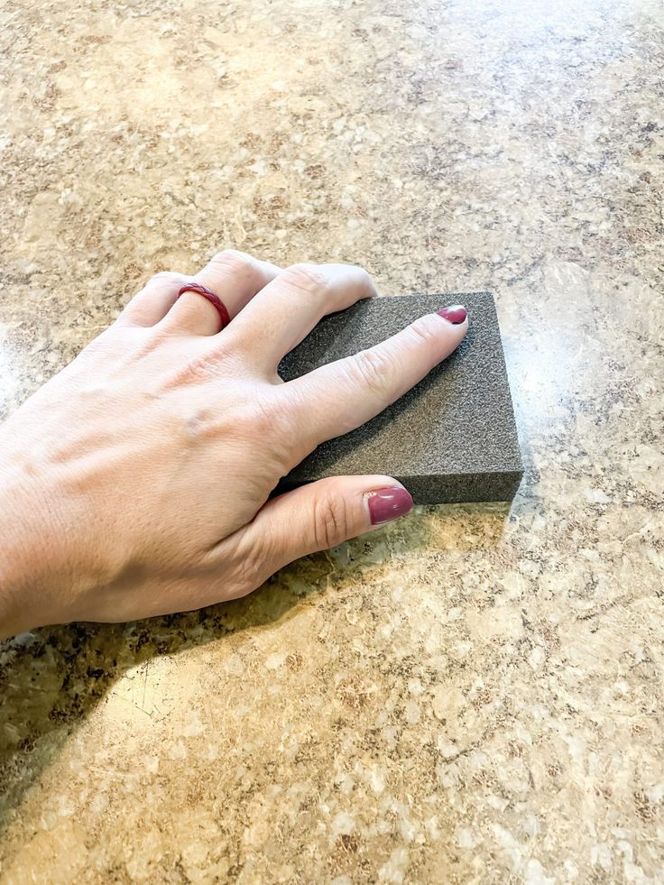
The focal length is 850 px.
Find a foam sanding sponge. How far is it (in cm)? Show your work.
Location: (429, 415)
Edge pixels: (314, 328), (520, 480)
Size in pixels = sqrt((520 - 314)^2 + (480 - 328)^2) = 256 px
Actual size: about 9.0 cm
Depth = focal length * actual size / size in pixels = 850 * 9.0 / 256 = 29.9 cm
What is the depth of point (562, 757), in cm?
26.4
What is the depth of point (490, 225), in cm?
36.2
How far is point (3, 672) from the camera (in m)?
0.286
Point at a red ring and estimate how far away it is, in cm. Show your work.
Location: (209, 298)
Edge pixels: (187, 283), (230, 318)
Size in pixels = sqrt((230 - 187)^2 + (318 - 283)^2) = 55 px
Actual size: about 2.1 cm
Depth = focal length * actual size / size in pixels = 850 * 2.1 / 55 = 32.5 cm
